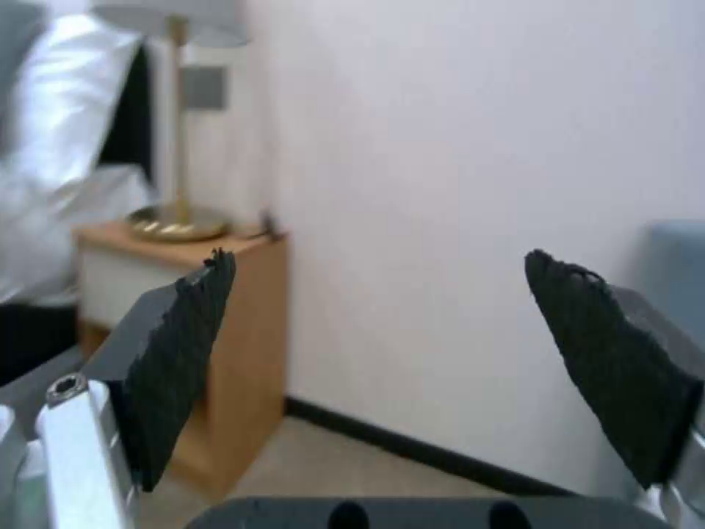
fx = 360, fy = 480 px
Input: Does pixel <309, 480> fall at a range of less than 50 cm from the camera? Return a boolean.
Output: false
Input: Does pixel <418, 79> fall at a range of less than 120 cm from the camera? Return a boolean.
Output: true
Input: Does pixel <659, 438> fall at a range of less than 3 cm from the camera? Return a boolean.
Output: false
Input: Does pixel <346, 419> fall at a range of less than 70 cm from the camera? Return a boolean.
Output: false
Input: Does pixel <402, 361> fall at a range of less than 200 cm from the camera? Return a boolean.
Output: true
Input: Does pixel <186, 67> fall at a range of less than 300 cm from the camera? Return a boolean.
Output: true
